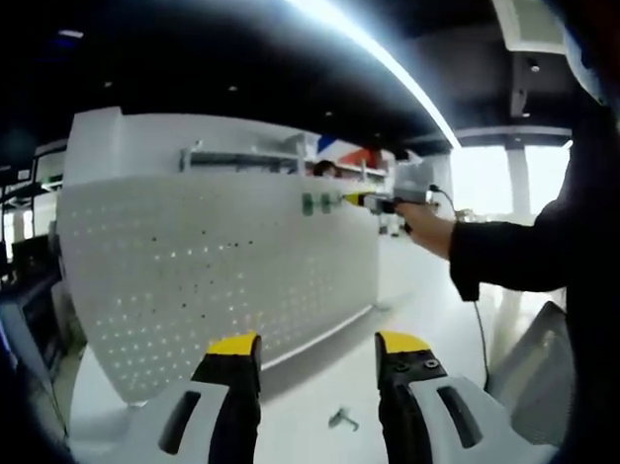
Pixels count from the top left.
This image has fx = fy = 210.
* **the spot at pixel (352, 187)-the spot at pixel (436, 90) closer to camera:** The spot at pixel (352, 187).
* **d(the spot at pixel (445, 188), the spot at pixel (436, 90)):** 8.8 ft.
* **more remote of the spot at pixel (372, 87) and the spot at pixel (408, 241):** The spot at pixel (372, 87).
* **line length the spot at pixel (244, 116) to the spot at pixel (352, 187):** 9.7 ft.
